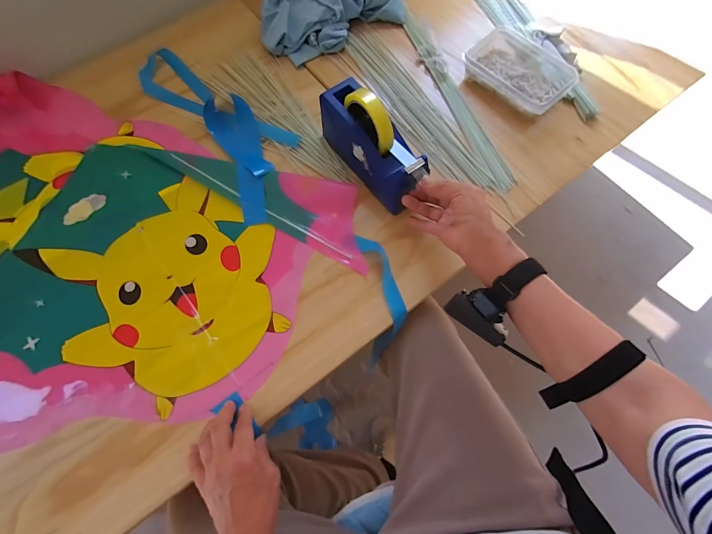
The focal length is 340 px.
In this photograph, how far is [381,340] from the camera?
0.581m

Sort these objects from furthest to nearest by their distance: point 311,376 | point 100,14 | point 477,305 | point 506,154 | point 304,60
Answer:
point 100,14, point 304,60, point 506,154, point 311,376, point 477,305

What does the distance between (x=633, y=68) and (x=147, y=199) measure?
2.955 ft

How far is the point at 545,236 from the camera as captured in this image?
105.8 centimetres

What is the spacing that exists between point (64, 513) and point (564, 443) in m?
0.659

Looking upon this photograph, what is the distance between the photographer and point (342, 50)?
66.5 cm

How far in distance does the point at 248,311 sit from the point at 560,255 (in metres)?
0.978

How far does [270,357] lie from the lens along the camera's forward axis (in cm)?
47.8

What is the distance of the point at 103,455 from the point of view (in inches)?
17.05

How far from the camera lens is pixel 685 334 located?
96.2 cm

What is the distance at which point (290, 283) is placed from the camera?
1.665ft

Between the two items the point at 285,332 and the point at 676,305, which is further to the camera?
the point at 676,305

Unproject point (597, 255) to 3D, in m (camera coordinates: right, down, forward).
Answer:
(0.739, -0.034, 1.027)

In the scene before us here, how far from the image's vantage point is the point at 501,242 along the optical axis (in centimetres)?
37.7

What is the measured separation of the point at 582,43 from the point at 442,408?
2.461ft

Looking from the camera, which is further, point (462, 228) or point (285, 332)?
point (285, 332)

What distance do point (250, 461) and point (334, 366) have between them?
15.5 cm

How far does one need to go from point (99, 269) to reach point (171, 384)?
22.3 centimetres

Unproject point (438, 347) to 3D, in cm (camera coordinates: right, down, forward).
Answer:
(11.8, 11.6, 48.1)

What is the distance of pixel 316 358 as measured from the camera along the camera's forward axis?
1.559 feet

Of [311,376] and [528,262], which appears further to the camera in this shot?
[311,376]

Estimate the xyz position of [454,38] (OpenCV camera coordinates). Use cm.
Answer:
(19.7, -45.7, 67.2)

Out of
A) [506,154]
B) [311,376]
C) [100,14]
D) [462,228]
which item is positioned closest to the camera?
[462,228]
